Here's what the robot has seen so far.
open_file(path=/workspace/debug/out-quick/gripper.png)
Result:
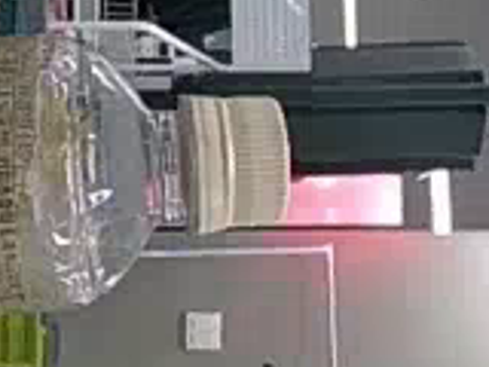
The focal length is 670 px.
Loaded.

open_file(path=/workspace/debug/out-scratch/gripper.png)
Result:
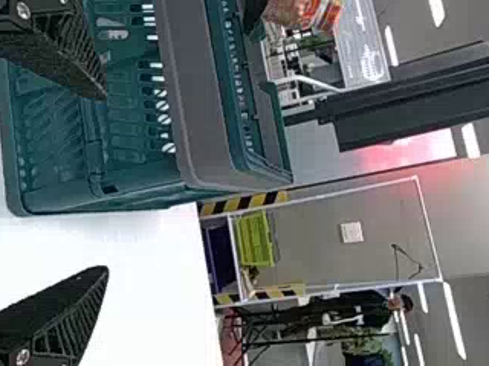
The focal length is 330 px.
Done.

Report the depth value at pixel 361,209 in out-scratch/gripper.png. Approximately 7.0 feet.
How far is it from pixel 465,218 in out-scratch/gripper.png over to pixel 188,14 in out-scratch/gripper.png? They're about 7.2 feet apart.
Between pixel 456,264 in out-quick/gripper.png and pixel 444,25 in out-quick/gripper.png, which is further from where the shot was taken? Pixel 444,25 in out-quick/gripper.png, by depth.
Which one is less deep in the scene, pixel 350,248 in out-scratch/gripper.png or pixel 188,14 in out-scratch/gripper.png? Pixel 188,14 in out-scratch/gripper.png is in front.
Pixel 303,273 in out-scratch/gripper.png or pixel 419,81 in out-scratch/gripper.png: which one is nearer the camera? Should be pixel 419,81 in out-scratch/gripper.png.
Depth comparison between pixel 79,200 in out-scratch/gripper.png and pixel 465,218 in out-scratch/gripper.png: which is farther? Looks like pixel 465,218 in out-scratch/gripper.png.
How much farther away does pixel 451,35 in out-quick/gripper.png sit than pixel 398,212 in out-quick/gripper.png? 6.2 feet behind.
